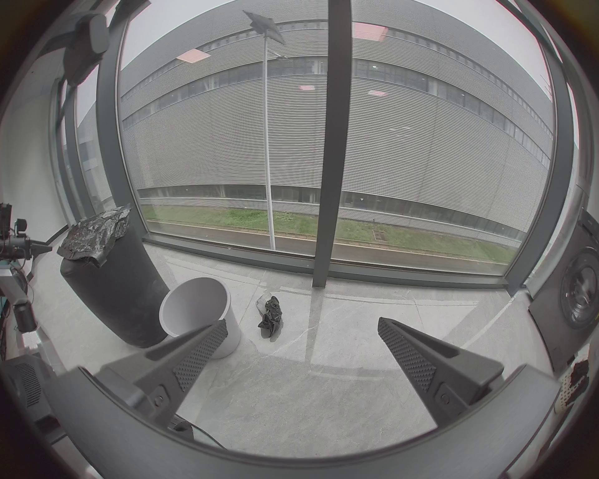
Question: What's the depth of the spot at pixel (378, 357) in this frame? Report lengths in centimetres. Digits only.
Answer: 47.5

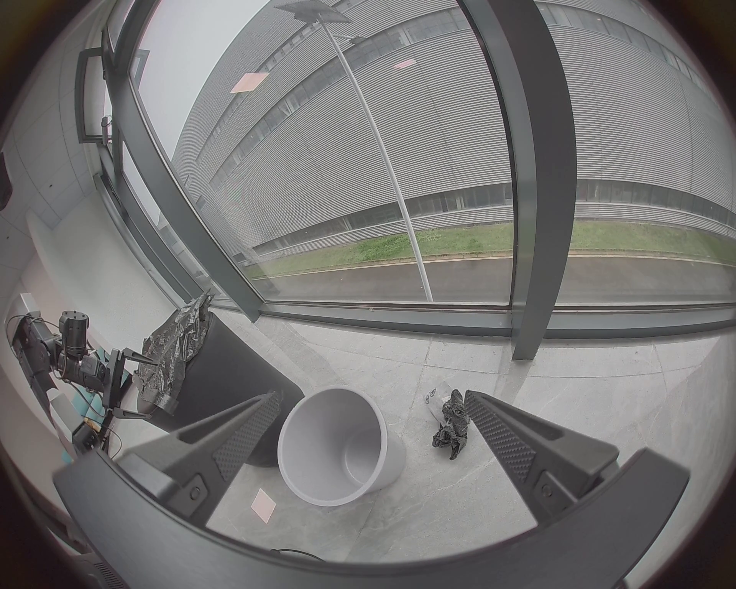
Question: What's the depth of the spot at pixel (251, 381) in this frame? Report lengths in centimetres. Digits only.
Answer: 40.5

